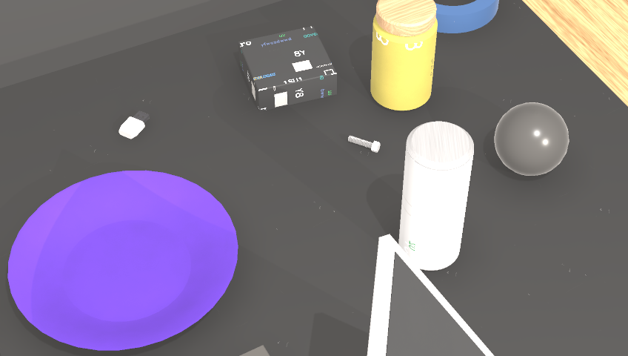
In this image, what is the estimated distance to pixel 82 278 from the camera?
922 mm

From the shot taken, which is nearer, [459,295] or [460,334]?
[460,334]

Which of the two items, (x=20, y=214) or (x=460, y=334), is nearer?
(x=460, y=334)

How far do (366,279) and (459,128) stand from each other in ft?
0.522

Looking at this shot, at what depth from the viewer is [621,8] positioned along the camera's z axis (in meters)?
2.646

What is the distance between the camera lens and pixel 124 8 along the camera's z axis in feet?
3.957

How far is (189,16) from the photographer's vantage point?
1.256 meters

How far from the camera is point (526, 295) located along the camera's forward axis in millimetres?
910

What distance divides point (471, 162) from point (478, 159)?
17.2 centimetres

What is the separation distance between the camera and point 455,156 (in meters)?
0.835

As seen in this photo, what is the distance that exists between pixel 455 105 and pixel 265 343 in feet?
1.082

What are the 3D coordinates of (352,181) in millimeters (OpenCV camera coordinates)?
(35, 3, 1000)

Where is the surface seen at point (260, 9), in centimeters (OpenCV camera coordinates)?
(-5.8, -18.2, 117.1)

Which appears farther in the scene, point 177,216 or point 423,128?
point 177,216

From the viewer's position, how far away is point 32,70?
3.960 ft

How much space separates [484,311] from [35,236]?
1.272 ft

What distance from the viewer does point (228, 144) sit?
3.391 ft
